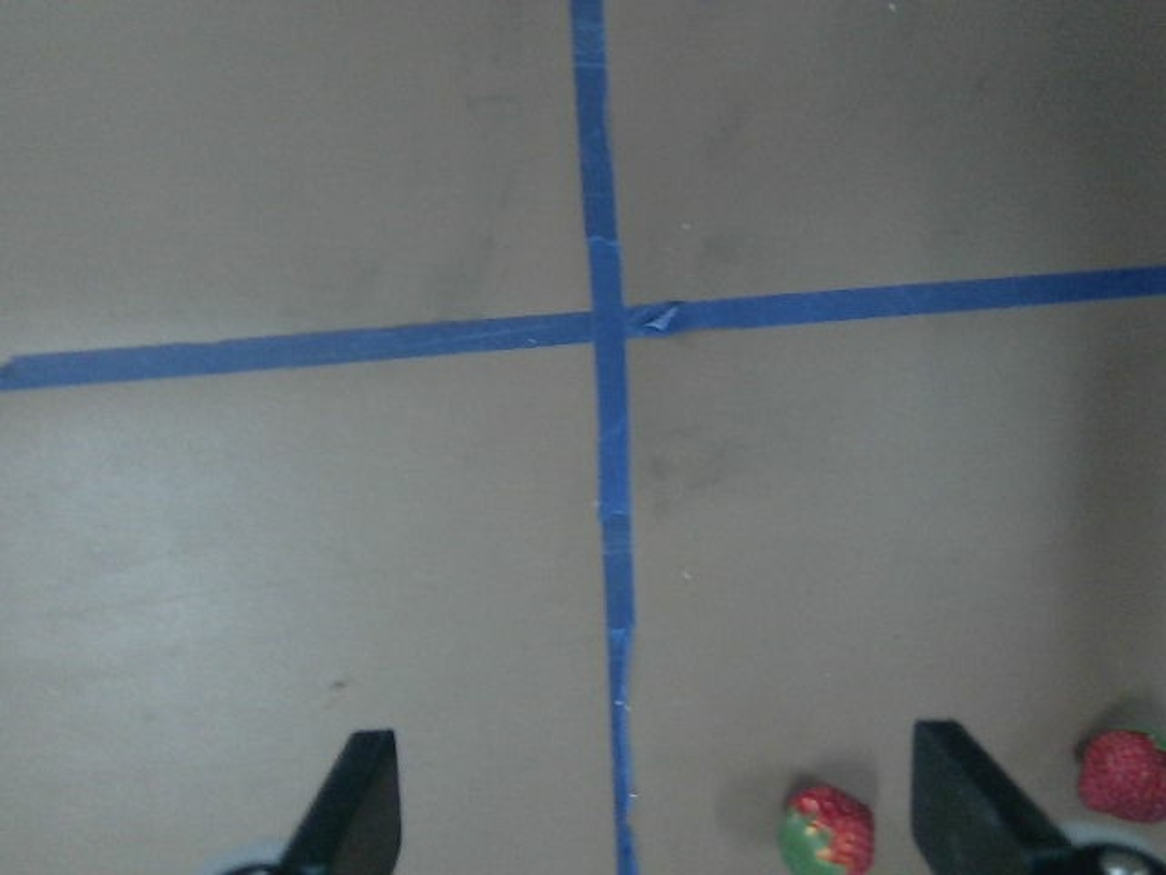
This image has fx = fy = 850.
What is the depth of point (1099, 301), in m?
0.286
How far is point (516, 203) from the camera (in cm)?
25.5
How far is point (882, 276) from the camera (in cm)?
27.4
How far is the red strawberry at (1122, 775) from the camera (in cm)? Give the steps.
Actual span ≈ 2.9 cm
Edge pixels: (1122, 731), (1122, 817)
Span in pixels = 817 - 731 = 86 px
Depth = focal length * actual span / span in pixels = 850 * 2.9 / 86 = 28.7 cm
